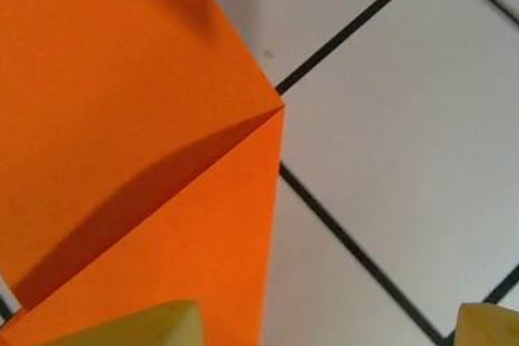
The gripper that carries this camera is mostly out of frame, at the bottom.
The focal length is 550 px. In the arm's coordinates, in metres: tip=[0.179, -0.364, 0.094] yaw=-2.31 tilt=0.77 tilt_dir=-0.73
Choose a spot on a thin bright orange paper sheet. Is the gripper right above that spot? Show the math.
Thin bright orange paper sheet: at (92, 113)
Going straight down, the gripper lands at: (327, 318)
Offset right in the image ≈ -0.061 m
Offset up in the image ≈ 0.050 m
Image right, in the arm's axes = (cos(yaw), sin(yaw)) = (cos(-2.31), sin(-2.31)) = (-0.674, -0.739)
Image up, in the arm's axes = (-sin(yaw), cos(yaw)) = (0.739, -0.674)
Move = offset right × image right + offset up × image up = -0.061 × (-0.674, -0.739) + 0.050 × (0.739, -0.674) = (0.078, 0.011) m
New position = tip + move = (0.179, -0.364) + (0.078, 0.011) = (0.257, -0.353) m
Length of the move = √(0.078² + 0.011²) = 0.079 m
Lined up (within 0.02 m)? 0.079 ≥ 0.02, so no
